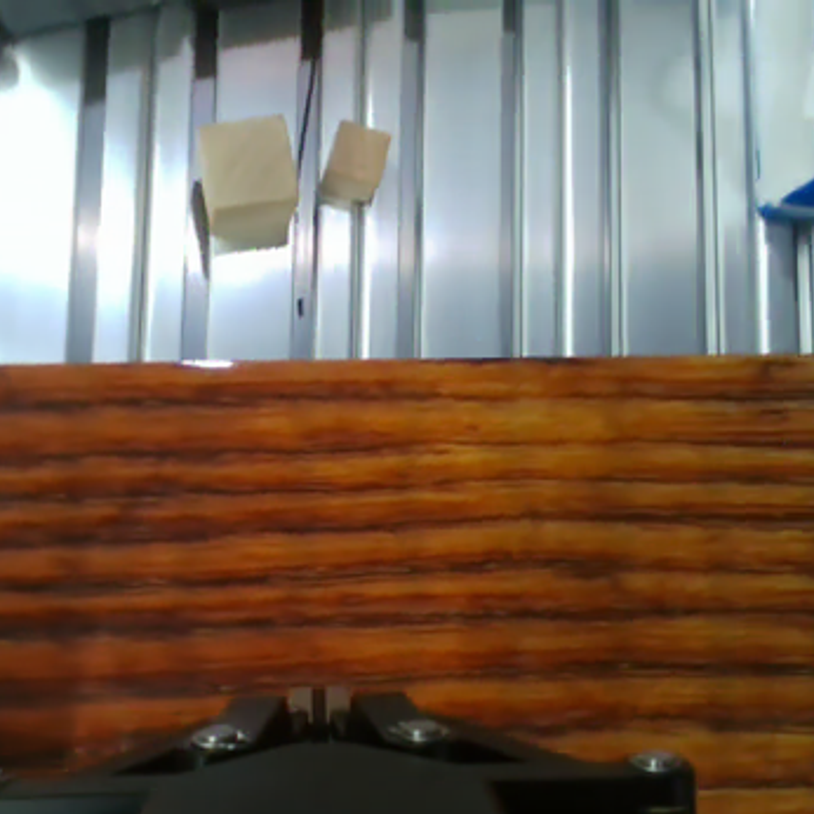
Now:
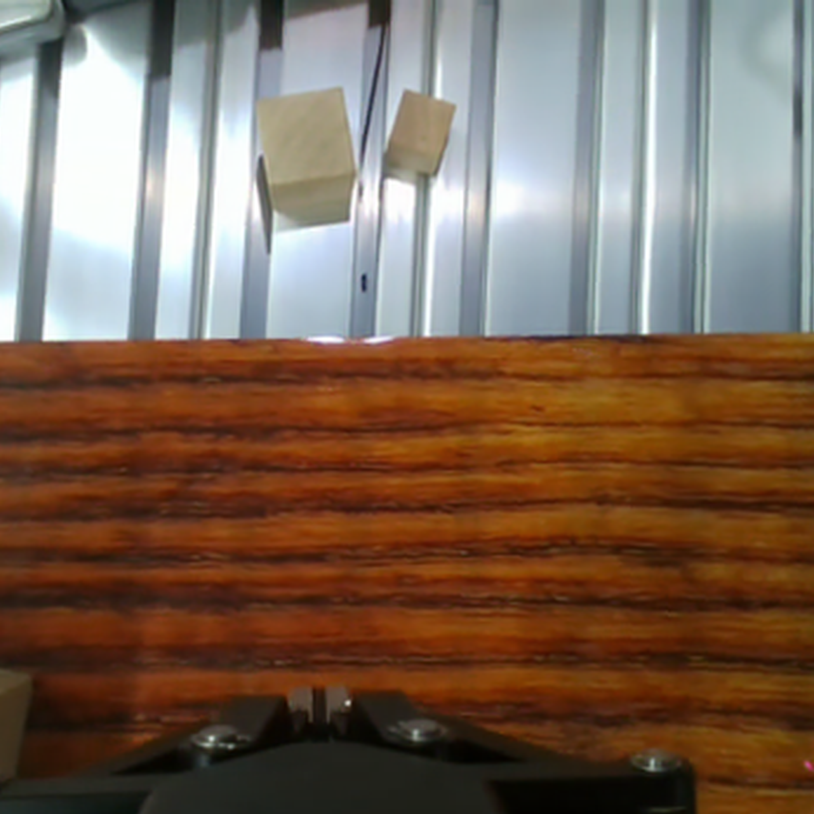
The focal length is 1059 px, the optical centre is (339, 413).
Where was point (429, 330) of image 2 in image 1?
[367, 353]
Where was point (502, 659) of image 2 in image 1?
[444, 675]
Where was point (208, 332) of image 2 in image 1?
[147, 356]
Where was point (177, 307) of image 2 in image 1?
[115, 330]
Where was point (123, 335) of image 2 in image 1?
[60, 358]
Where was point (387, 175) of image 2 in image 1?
[322, 203]
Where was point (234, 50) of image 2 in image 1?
[168, 78]
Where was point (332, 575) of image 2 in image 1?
[276, 597]
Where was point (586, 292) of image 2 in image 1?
[513, 320]
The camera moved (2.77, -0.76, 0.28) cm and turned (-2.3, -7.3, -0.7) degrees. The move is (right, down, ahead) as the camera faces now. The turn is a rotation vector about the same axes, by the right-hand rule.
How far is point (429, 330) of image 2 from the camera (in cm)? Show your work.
In image 1: (367, 353)
Lens distortion: small
With the camera's turn undone = (367, 353) rotated by (2.3, 7.3, 0.7) degrees = (505, 310)
Disparity in x = 505 - 429 = 76 px
Pixels from centre = 505 - 339 = 166 px
Depth = (focal length × move right - pixels from centre × move ahead) / disparity = (1059 × 2.77 - 166 × 0.28) / 76 = (2933.43 - 46.48) / 76 = 2886.95 / 76 = 38.0 cm
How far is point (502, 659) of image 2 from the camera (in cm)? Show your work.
In image 1: (444, 675)
Lens distortion: small
With the camera's turn undone = (444, 675) rotated by (2.3, 7.3, 0.7) degrees = (578, 637)
Disparity in x = 578 - 502 = 76 px
Pixels from centre = 578 - 339 = 239 px
Depth = (focal length × move right - pixels from centre × move ahead) / disparity = (1059 × 2.77 - 239 × 0.28) / 76 = (2933.43 - 66.92) / 76 = 2866.51 / 76 = 37.7 cm
